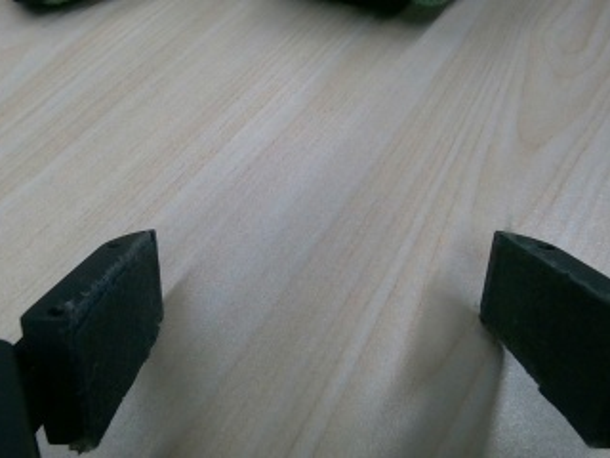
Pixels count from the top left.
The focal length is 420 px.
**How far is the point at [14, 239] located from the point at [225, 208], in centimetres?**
They're about 5.9 cm apart.

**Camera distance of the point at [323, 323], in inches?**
The camera is 4.1 in from the point at [323, 323].

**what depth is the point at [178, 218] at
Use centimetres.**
The depth is 11.5 cm.

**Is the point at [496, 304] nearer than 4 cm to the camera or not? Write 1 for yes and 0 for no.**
0

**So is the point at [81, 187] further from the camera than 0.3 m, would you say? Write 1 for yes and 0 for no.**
0

